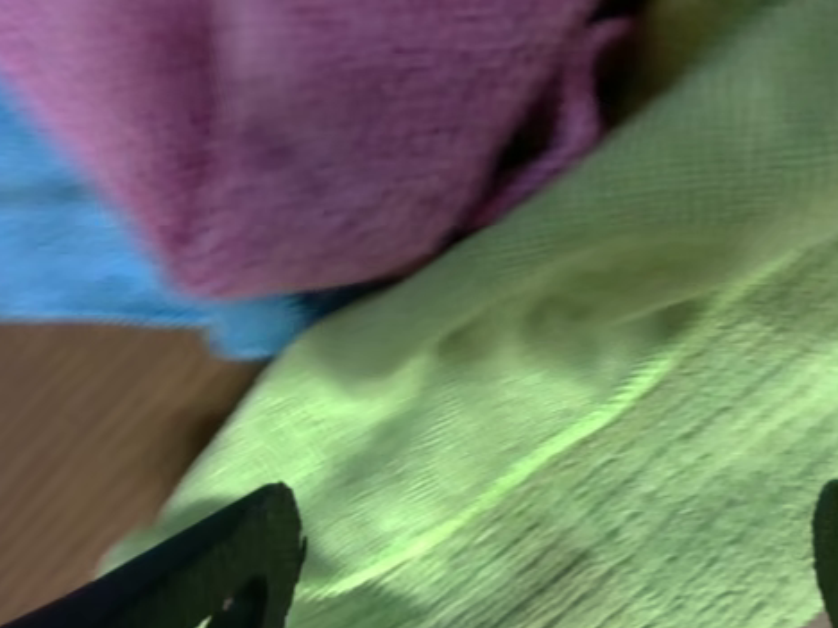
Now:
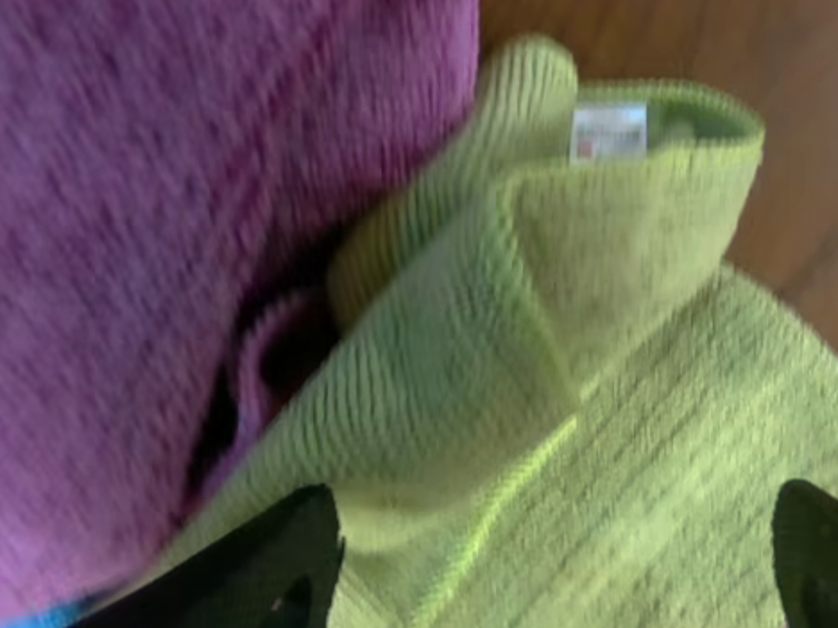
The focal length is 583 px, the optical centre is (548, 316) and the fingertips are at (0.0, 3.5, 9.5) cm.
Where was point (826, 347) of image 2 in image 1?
out of view
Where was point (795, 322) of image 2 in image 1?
out of view
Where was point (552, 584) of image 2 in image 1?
[735, 406]
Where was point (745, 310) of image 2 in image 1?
out of view
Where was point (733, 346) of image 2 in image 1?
out of view
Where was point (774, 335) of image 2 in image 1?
out of view
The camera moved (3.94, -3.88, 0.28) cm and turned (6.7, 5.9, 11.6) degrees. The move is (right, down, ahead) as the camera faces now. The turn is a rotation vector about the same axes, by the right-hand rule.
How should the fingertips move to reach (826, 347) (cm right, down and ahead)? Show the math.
Match in image 1: out of view, so can't triangulate
Depth by eye ≈ 15.2 cm
Right of the camera = (x - centre x) × depth / focal length = (826 - 548) × 15.2 / 583 = 7.2 cm
Down from the camera = (y - centre y) × depth / focal length = (347 - 316) × 15.2 / 583 = 0.8 cm
Offset = (right, down, depth) - fingertips = (7.2, 0.8, 15.2) - (0.0, 3.5, 9.5) = (7.2, -2.7, 5.7) cm
Between the fingers? no
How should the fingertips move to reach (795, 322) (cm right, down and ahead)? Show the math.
Match in image 1: out of view, so can't triangulate
Depth by eye ≈ 15.2 cm
Right of the camera = (x - centre x) × depth / focal length = (795 - 548) × 15.2 / 583 = 6.4 cm
Down from the camera = (y - centre y) × depth / focal length = (322 - 316) × 15.2 / 583 = 0.2 cm
Offset = (right, down, depth) - fingertips = (6.4, 0.2, 15.2) - (0.0, 3.5, 9.5) = (6.4, -3.3, 5.7) cm
Between the fingers? no
